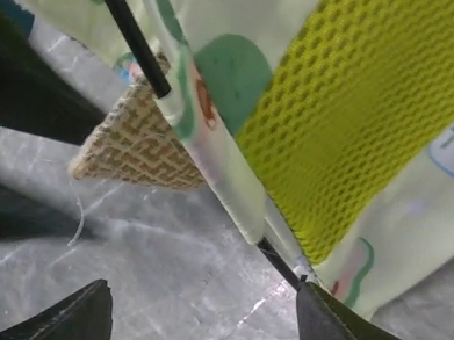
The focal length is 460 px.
How much farther forward along the approach axis is the thin dark pole at (127, 26) than the fingertips? Give it in inches. -> Roughly 0.4 inches
left/right distance from the fingertips to the thin dark pole at (127, 26)
Give it in inches. -> 0.5 inches left
